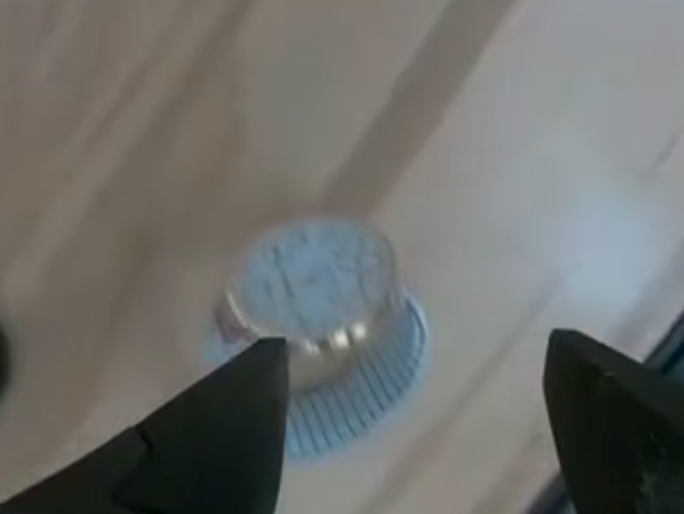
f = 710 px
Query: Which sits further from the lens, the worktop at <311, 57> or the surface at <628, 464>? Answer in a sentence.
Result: The worktop at <311, 57> is further.
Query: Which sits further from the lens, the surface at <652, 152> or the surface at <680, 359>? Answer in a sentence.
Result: The surface at <680, 359> is further.
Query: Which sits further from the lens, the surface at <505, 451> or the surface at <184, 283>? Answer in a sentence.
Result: The surface at <505, 451> is further.
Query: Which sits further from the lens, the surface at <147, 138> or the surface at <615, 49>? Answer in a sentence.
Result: The surface at <615, 49> is further.
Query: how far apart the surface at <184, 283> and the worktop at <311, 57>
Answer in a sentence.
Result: The distance is about 6.9 centimeters.
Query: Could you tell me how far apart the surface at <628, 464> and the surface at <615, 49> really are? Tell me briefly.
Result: ~15.6 centimeters
